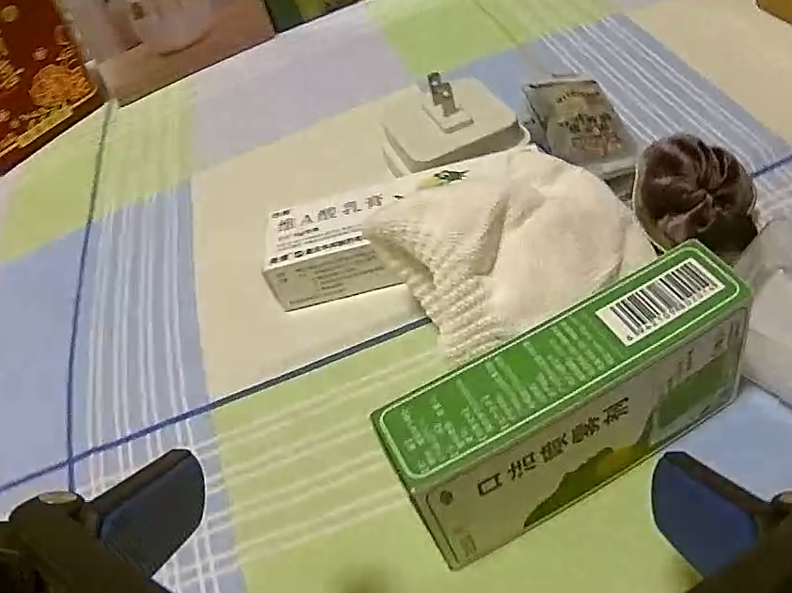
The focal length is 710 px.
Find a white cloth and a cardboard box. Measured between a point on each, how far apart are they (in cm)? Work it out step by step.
White cloth: at (502, 248), depth ≈ 23.6 cm
Cardboard box: at (529, 427), depth ≈ 17.8 cm
Difference across the image ≈ 4.9 cm
Depth difference = 23.6 − 17.8 = 5.8 cm
Straight-line distance = √(difference across the image² + depth difference²) = √(4.9² + 5.8²) = 7.6 cm
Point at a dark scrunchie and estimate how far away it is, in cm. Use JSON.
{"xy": [695, 189], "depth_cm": 24.8}
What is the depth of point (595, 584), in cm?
19.5
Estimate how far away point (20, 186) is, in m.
0.445
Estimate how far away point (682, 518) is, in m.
0.121
